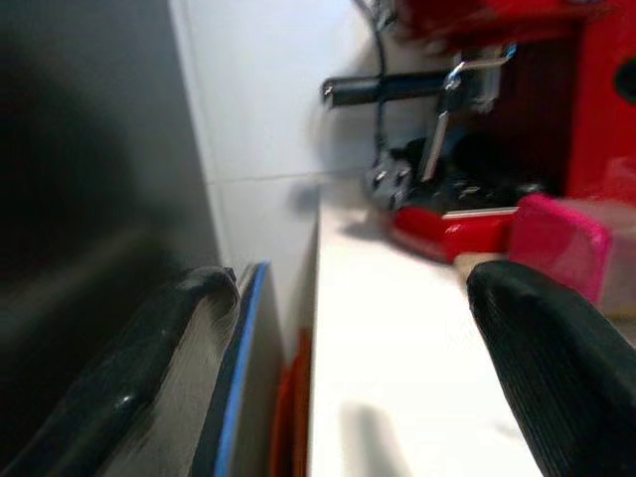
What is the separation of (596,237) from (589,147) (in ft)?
0.434

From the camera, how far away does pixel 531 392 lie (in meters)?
0.075

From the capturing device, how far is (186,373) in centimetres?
7.0

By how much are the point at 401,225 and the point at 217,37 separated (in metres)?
0.355

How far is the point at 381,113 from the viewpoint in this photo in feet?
1.264

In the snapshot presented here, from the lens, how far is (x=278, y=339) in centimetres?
65.1

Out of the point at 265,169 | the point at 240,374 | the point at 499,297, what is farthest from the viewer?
the point at 265,169

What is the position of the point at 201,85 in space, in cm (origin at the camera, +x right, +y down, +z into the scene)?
(-16.3, -21.1, 53.5)

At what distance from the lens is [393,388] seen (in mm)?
212

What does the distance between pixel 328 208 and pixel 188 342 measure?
480mm

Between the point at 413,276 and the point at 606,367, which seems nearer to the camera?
the point at 606,367

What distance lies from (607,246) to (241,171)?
457mm

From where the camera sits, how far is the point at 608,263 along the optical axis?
0.218 meters

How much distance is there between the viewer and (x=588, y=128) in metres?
0.306

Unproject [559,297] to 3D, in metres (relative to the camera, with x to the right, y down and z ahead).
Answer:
(0.042, 0.010, 0.071)

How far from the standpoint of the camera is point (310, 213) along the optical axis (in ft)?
1.956

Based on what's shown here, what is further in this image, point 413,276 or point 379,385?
point 413,276
